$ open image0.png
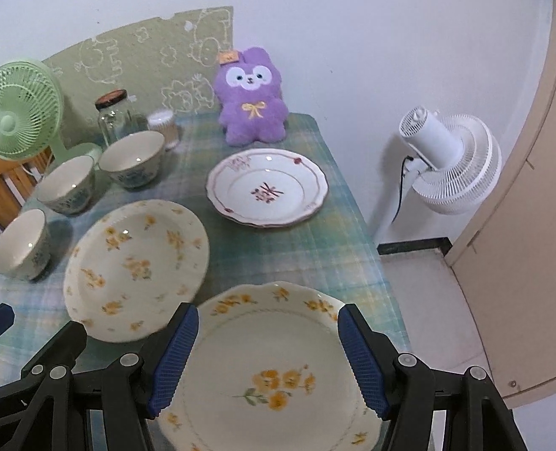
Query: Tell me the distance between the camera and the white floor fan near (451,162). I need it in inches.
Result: 20.4 inches
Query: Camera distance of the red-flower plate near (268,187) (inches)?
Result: 15.9 inches
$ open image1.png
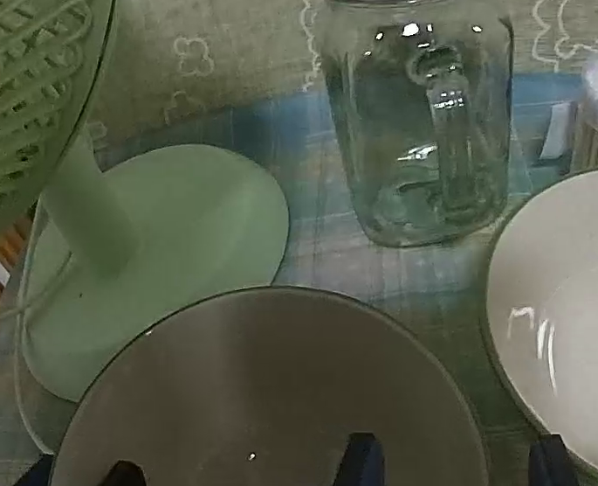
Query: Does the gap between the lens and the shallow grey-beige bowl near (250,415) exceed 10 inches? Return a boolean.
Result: False
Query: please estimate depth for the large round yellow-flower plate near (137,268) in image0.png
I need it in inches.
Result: 11.7 inches
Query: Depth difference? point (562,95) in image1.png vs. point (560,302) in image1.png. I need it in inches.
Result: 5.5 inches
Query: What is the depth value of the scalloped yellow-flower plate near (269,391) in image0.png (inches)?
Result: 8.2 inches
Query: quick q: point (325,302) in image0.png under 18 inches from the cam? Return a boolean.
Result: True
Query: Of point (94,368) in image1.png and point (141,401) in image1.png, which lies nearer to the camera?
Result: Point (141,401) in image1.png
